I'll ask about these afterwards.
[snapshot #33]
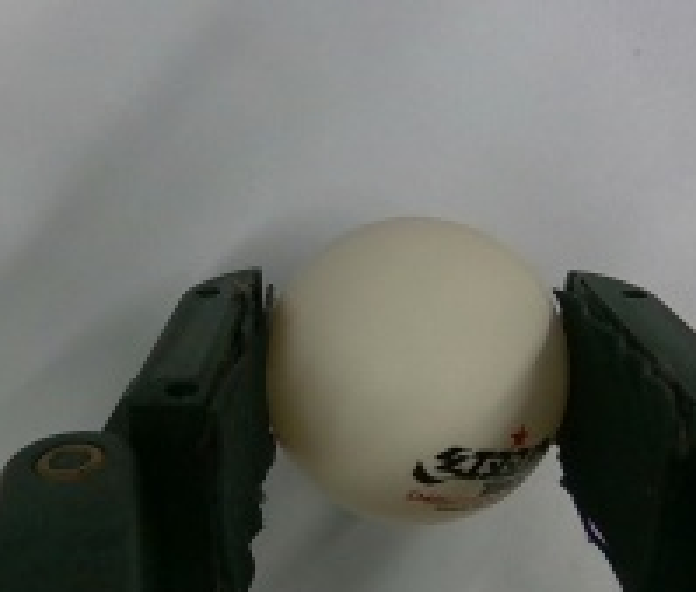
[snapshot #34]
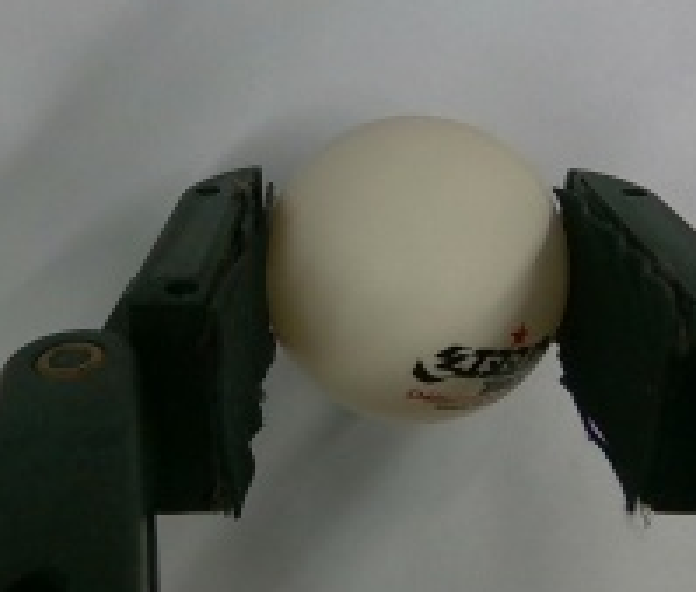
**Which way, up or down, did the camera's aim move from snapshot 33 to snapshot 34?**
Down.

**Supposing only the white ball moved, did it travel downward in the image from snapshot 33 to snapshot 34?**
No.

